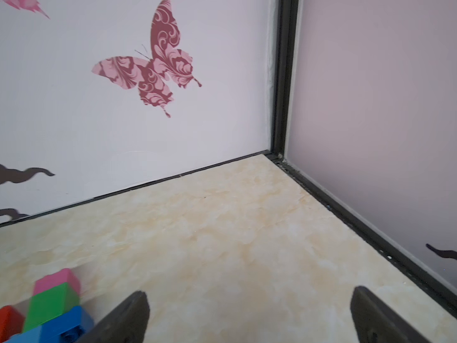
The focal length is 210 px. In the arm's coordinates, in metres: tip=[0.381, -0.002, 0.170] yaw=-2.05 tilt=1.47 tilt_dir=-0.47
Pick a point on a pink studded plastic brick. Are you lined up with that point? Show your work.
Pink studded plastic brick: pixel (63, 277)
Spot straight below the gripper: below the image
Offset right in the image ≈ -0.227 m
Offset up in the image ≈ 0.097 m
Image right, in the arm's axes = (cos(yaw), sin(yaw)) = (cos(-2.05), sin(-2.05)) = (-0.461, -0.887)
Image up, in the arm's axes = (-sin(yaw), cos(yaw)) = (0.887, -0.461)
Move = offset right × image right + offset up × image up = -0.227 × (-0.461, -0.887) + 0.097 × (0.887, -0.461) = (0.191, 0.157) m
Target = tip + move = (0.381, -0.002) + (0.191, 0.157) = (0.572, 0.155) m
Length of the move = √(0.191² + 0.157²) = 0.247 m
Lined up (within 0.02 m)? 0.247 ≥ 0.02, so no
